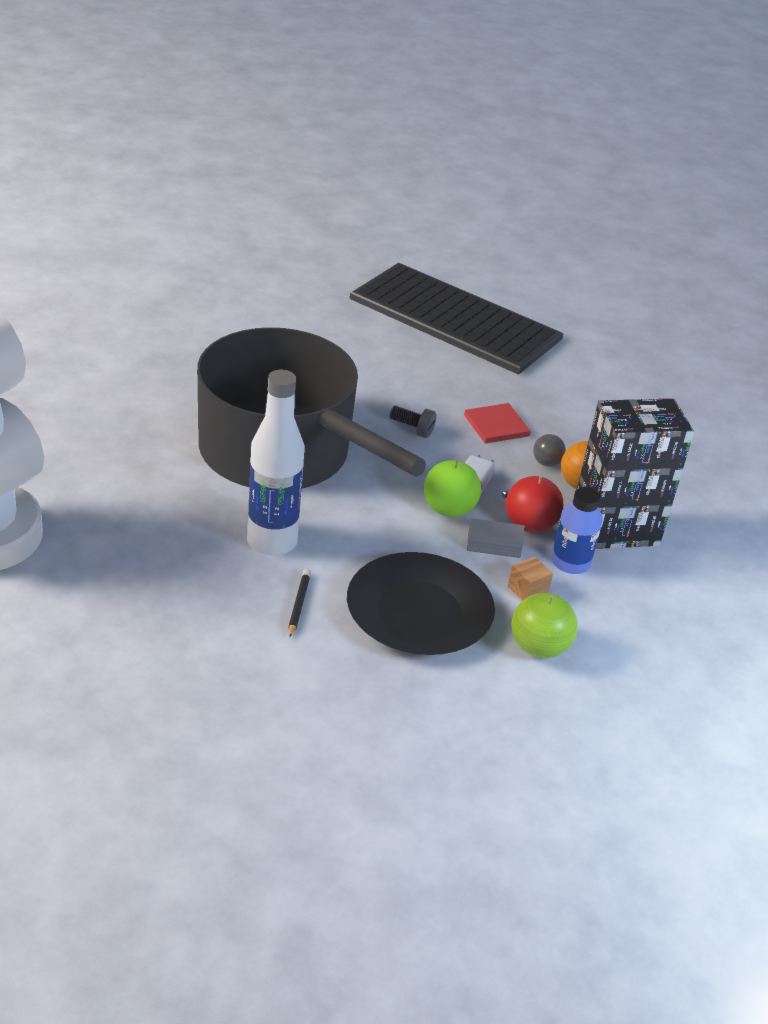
From this vantage point, how far off is the bottle near (578, 532)? Use a full sentence.

From where the picture was taken, the bottle near (578, 532) is about 1.57 m away.

camera to the plate near (420, 603) distance pls
Tell me briefly.

The scene depth at the plate near (420, 603) is 1.54 m.

Is distance camera to the box near (635, 468) smaller than 1 m? Reply YES or NO.

NO.

For this image, determine the depth of the pen near (299, 601). Use a full sentence.

The distance from the camera to the pen near (299, 601) comes out to 1.51 m.

